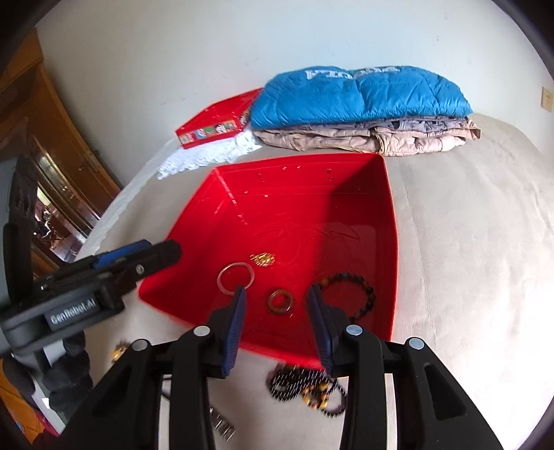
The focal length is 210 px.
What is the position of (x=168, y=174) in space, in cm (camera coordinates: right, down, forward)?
(-31.5, -17.9, 54.1)

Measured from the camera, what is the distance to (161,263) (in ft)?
0.41

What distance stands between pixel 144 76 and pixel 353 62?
838 mm

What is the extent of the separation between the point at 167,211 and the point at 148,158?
86.9cm

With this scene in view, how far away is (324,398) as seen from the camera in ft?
0.46

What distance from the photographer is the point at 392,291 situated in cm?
13.3

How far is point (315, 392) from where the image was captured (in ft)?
0.48

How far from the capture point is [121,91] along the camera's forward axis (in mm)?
651

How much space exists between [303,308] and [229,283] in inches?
3.83

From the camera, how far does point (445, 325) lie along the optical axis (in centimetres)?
14.5

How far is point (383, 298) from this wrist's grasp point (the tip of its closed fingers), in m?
0.10

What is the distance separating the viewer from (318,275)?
22.8cm

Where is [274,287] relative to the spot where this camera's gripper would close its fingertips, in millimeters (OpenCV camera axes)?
(-4, 21, 105)

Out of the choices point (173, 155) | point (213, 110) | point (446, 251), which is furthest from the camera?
point (213, 110)

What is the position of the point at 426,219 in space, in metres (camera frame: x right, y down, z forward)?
(0.191, -0.021, 0.222)

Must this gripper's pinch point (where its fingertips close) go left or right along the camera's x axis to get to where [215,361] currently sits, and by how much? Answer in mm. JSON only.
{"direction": "left", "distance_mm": 23}

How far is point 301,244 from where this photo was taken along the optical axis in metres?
0.26

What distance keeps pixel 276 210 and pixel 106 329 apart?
369 mm

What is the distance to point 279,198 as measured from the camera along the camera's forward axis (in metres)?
0.33

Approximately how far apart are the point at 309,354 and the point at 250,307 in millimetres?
84

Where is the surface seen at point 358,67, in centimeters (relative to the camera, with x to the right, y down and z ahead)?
(24.0, -49.4, 44.2)

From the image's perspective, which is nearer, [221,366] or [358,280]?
[221,366]

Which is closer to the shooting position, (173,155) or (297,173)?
(297,173)

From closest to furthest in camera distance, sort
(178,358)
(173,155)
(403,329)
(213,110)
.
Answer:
(178,358)
(403,329)
(173,155)
(213,110)

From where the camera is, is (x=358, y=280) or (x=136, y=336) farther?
(x=136, y=336)

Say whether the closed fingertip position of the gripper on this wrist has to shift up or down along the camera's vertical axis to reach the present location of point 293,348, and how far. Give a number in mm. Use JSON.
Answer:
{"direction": "down", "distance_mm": 73}

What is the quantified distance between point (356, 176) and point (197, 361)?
26.9cm
